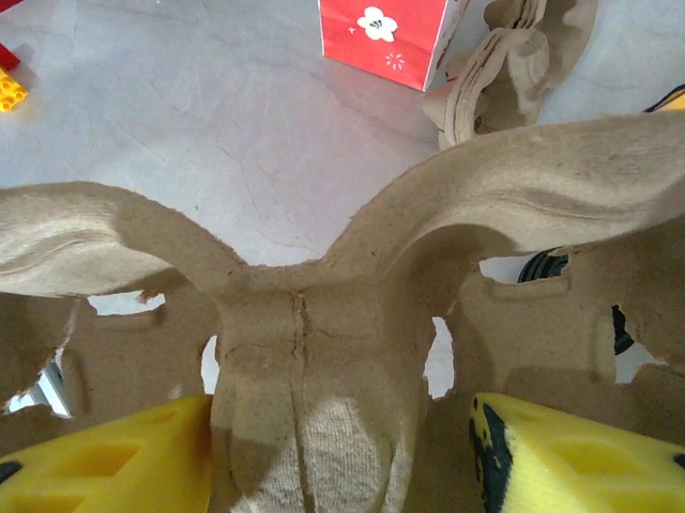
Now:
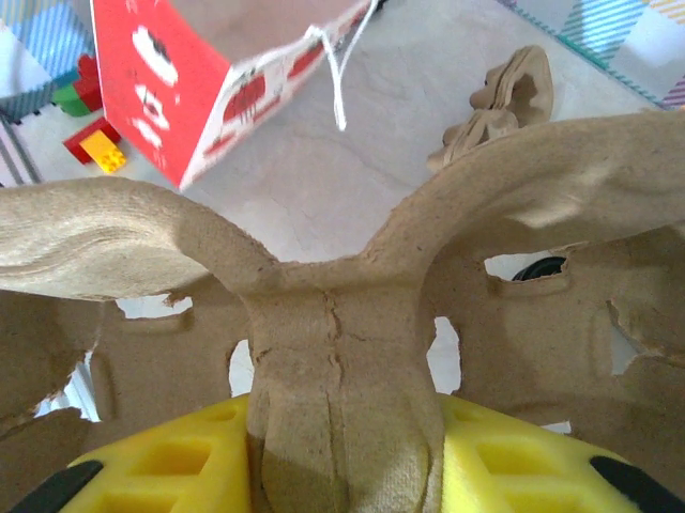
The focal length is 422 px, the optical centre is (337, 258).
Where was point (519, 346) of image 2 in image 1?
moved
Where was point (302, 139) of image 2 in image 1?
[260, 66]
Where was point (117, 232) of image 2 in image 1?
moved
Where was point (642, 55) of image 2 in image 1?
out of view
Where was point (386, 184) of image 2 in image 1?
[370, 130]
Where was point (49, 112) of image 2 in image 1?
out of view
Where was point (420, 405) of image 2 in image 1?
moved
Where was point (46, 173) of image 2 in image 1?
out of view
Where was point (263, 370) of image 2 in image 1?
moved
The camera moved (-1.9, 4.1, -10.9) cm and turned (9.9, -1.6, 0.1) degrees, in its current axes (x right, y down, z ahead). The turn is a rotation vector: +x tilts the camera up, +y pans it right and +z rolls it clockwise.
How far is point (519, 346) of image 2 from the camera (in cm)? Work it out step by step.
Same point in image 1: it moved, so can't triangulate
Depth by eye ≈ 10.3 cm
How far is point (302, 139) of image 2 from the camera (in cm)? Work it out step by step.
Same point in image 1: (260, 66)
Lens distortion: small
With the camera's turn undone = (260, 66) rotated by (-9.9, 1.6, -0.1) degrees = (276, 149)
Shift in x = 276 - 302 = -26 px
Pixels from centre = 276 - 337 = -61 px
Depth = (focal length · move right - pixels from centre · move ahead) / shift = (422 · (-1.9) - (-61) · (-10.9)) / (-26) = (-801.8 - 664.9) / (-26) = -1466.7 / (-26) = 56.4 cm
